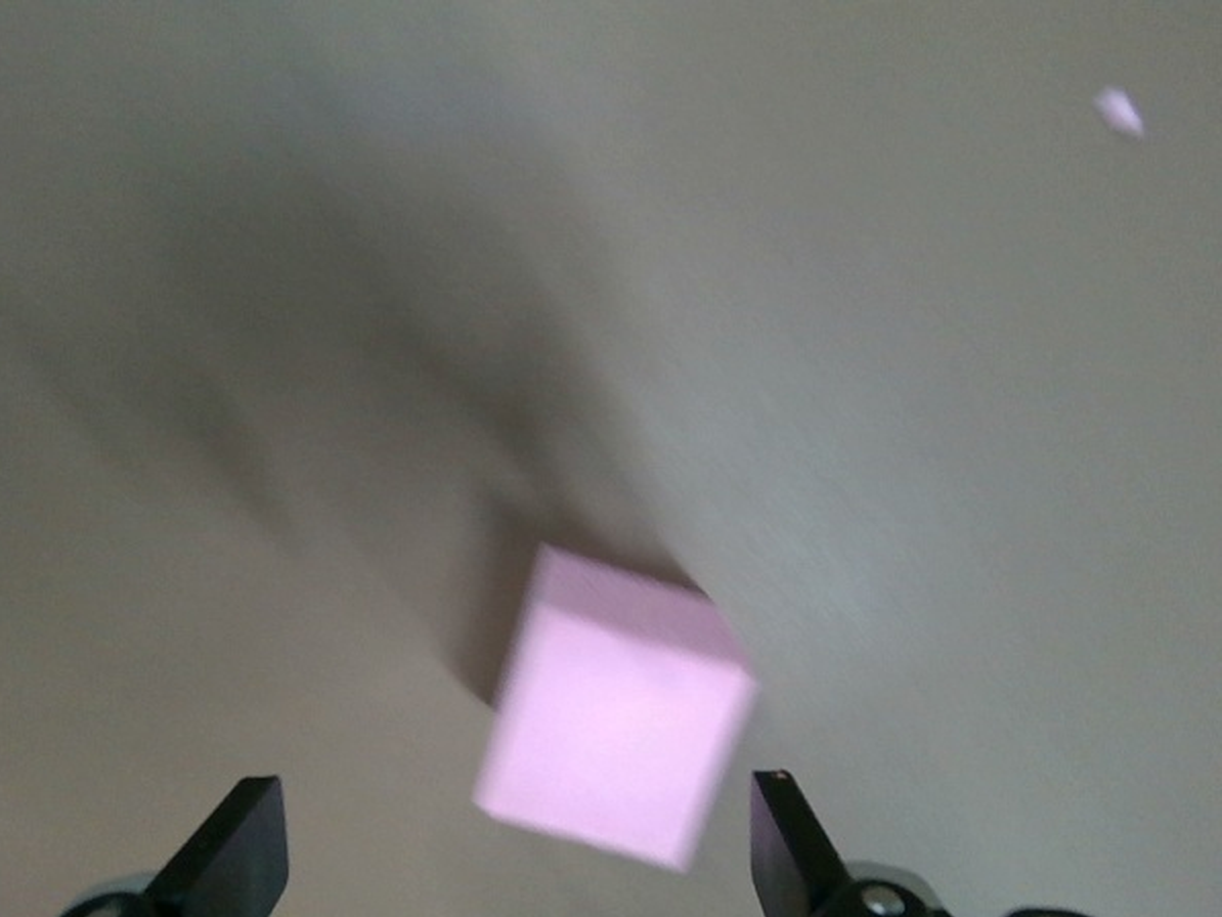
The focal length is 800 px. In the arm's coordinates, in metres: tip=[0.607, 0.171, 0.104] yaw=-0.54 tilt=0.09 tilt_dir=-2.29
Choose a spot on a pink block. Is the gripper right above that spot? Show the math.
Pink block: pixel (629, 684)
Going straight down, the gripper lands at: (532, 680)
Offset right in the picture ≈ 0.027 m
Offset up in the picture ≈ -0.002 m
Picture right, in the arm's axes = (cos(yaw), sin(yaw)) = (cos(-0.54), sin(-0.54)) = (0.858, -0.514)
Picture up, in the arm's axes = (-sin(yaw), cos(yaw)) = (0.514, 0.858)
Move = offset right * picture right + offset up * picture up = 0.027 * (0.858, -0.514) + (-0.002) * (0.514, 0.858) = (0.022, -0.016) m
Target = tip + move = (0.607, 0.171) + (0.022, -0.016) = (0.629, 0.155) m
Distance to move = sqrt(0.022^2 + (-0.016)^2) = 0.027 m
Lined up (within 0.02 m)? 0.027 >= 0.02, so no
